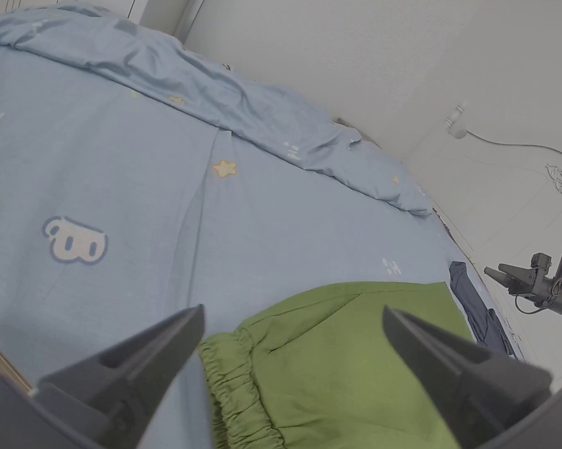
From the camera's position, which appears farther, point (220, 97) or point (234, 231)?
point (220, 97)

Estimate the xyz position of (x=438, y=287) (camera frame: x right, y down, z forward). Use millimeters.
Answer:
(305, 130, 351)

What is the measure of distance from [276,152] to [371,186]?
282 millimetres

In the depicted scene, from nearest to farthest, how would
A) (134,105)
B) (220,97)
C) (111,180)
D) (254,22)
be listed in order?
(111,180) < (134,105) < (220,97) < (254,22)

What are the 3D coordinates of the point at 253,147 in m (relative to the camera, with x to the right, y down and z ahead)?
(-0.049, -0.134, 0.357)

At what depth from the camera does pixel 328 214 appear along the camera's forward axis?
1.097 ft

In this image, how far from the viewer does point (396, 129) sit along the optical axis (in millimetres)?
1366

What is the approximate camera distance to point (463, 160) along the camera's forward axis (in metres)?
0.83

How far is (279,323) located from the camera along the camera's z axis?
0.15m

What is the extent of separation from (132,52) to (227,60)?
1.02 m

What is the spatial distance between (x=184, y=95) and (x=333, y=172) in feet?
1.10

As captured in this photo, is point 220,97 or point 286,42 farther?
point 286,42

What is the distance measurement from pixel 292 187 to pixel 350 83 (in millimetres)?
1321

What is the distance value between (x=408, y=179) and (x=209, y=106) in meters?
0.67

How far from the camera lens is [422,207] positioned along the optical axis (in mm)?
641

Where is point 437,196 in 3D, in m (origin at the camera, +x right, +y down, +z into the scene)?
(0.824, -0.137, 0.952)

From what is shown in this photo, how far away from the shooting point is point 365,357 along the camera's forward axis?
0.17 meters

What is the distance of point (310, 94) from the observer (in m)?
1.24

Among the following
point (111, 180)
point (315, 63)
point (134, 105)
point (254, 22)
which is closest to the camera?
point (111, 180)

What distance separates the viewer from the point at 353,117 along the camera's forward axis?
1.40 meters

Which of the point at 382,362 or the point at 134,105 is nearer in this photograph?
the point at 382,362

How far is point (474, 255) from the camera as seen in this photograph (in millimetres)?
734

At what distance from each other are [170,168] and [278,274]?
161 mm
